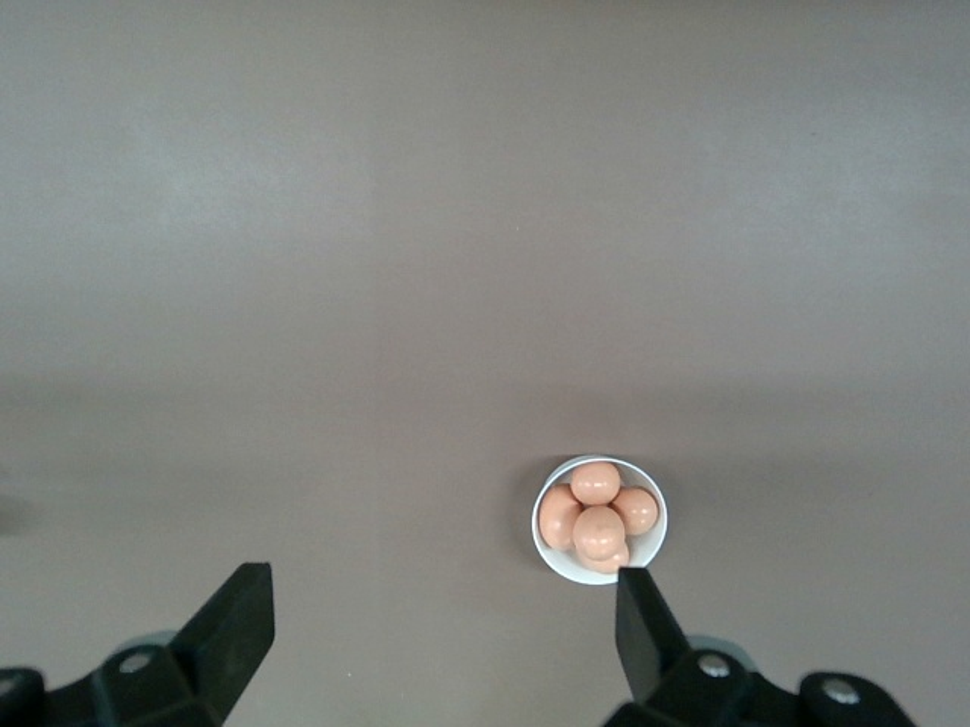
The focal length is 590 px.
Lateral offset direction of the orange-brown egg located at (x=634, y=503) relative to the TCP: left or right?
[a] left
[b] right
[b] right
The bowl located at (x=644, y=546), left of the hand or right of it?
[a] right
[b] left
[a] right
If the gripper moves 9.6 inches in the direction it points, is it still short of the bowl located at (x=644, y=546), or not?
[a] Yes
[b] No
[a] Yes
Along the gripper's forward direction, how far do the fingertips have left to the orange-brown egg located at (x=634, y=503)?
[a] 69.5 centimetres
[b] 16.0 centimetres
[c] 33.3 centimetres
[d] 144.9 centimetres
[c] 33.3 centimetres
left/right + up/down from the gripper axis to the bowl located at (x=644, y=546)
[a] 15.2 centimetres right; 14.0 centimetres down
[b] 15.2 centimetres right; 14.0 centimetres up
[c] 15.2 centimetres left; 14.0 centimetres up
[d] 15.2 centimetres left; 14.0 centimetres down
[a] 15.2 centimetres right; 14.0 centimetres down
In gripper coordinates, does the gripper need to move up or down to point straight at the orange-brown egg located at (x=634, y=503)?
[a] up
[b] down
[b] down
